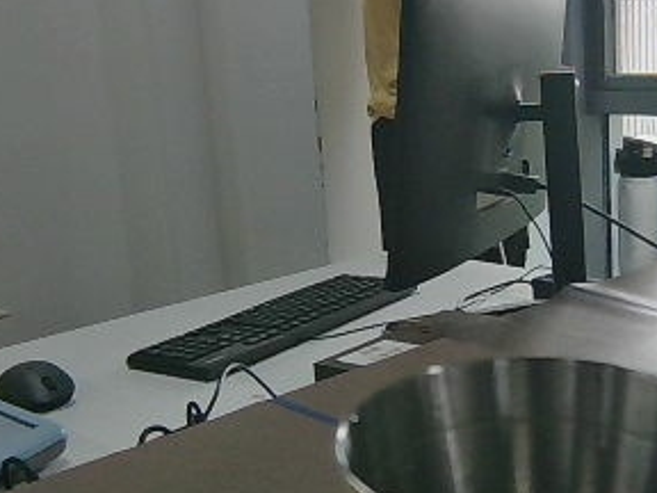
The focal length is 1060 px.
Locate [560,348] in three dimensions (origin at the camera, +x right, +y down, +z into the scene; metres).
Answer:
(0.210, 0.093, 0.948)

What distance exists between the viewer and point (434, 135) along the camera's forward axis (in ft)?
3.488

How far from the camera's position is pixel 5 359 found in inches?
55.25

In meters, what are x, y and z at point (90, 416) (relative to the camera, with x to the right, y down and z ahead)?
(-0.252, 0.182, 1.174)

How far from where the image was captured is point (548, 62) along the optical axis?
4.289 feet

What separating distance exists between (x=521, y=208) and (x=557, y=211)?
3.54 inches

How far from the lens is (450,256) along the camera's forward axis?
114.5 centimetres

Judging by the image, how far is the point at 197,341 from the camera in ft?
4.454

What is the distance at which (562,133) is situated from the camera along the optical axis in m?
1.195

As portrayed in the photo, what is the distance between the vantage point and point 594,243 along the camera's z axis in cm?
140.3

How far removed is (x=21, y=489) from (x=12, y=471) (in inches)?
10.67

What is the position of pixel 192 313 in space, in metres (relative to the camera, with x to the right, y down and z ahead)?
(-0.192, 0.097, 1.557)

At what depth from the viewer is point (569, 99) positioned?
46.64 inches

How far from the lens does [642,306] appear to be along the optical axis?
1.064 m

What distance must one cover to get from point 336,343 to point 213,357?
165 mm
